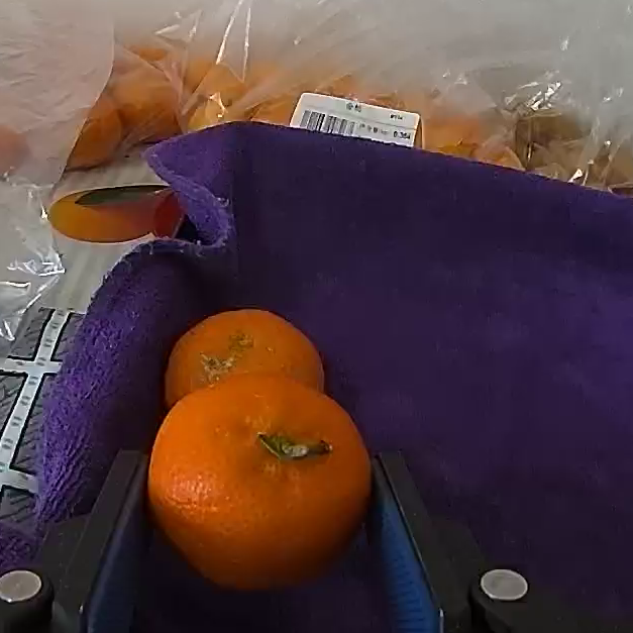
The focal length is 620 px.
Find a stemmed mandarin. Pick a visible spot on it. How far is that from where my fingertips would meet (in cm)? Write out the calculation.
Where the fingertips would meet: pixel (258, 471), depth ≈ 13.1 cm
Stemmed mandarin: pixel (259, 498), depth ≈ 9.8 cm
Ahead = object depth - fingertip depth = 9.8 - 13.1 = -3.3 cm
Right of the fingertips ≈ 0.0 cm
Down from the fingertips ≈ -0.4 cm
Straight-line distance = √(ahead² + right² + down²) = √((-3.3)² + 0.0² + (-0.4)²) = 3.3 cm
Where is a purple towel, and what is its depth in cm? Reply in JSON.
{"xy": [572, 316], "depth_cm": 21.5}
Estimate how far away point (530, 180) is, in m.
0.228
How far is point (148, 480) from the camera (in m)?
0.107
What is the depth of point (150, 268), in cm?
16.1
